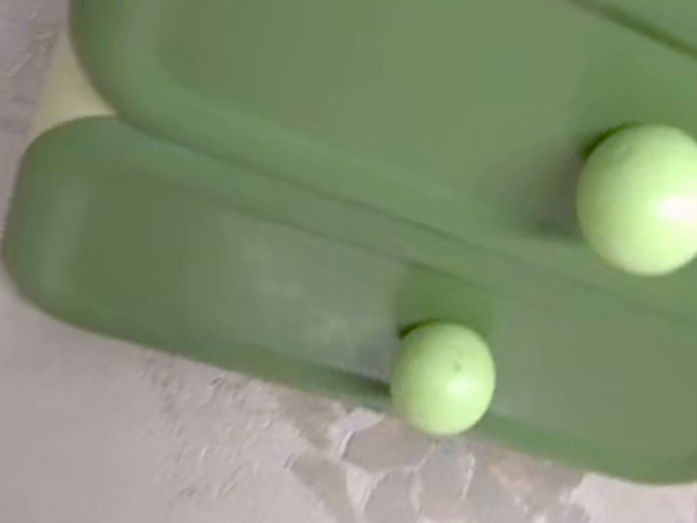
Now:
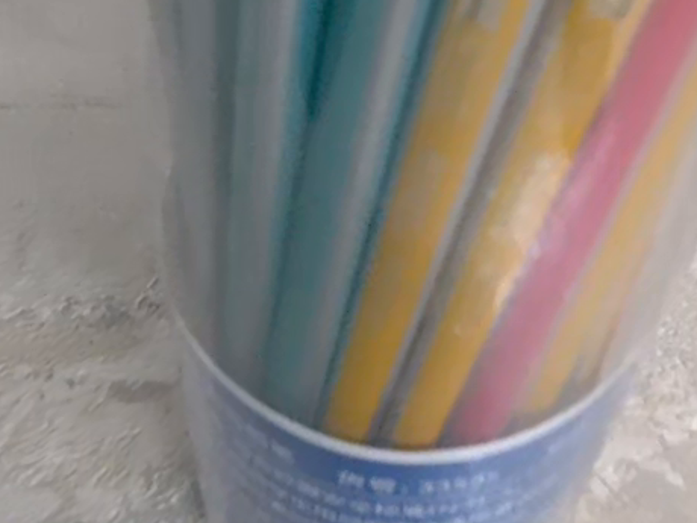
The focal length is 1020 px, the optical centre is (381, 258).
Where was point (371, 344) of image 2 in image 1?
out of view
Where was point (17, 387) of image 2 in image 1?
out of view
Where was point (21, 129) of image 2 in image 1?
out of view
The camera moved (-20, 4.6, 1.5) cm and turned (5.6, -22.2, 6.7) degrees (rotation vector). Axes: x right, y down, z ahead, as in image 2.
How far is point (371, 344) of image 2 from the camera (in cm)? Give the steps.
In image 1: out of view, so can't triangulate
Depth ≈ 10.0 cm
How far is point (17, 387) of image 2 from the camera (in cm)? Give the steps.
In image 1: out of view, so can't triangulate
Depth ≈ 19.4 cm
